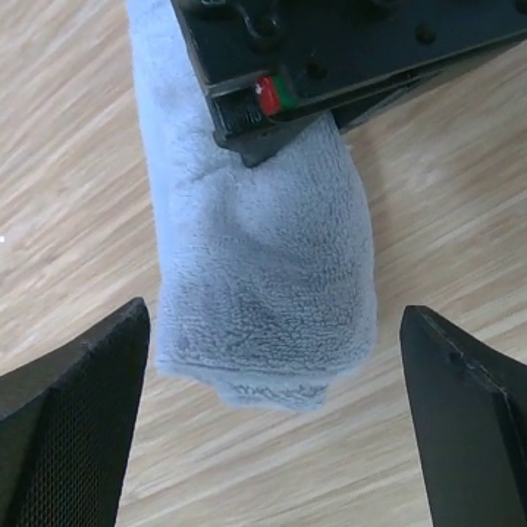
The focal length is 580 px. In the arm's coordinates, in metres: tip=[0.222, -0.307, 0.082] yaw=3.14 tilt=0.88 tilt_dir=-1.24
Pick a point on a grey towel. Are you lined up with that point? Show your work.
Grey towel: at (267, 301)
Going straight down, the gripper lands at: (303, 309)
Error right in the picture ≈ -0.010 m
Error up in the picture ≈ 0.003 m
Picture right, in the arm's axes = (cos(yaw), sin(yaw)) = (cos(3.14), sin(3.14)) = (-1.000, 0.002)
Picture up, in the arm's axes = (-sin(yaw), cos(yaw)) = (-0.002, -1.000)
Move = error right × picture right + error up × picture up = -0.010 × (-1.000, 0.002) + 0.003 × (-0.002, -1.000) = (0.010, -0.003) m
Goal = tip + move = (0.222, -0.307) + (0.010, -0.003) = (0.232, -0.310) m
Length of the move = √(0.010² + (-0.003)²) = 0.010 m
Lined up (within 0.02 m)? 0.010 < 0.02, so yes
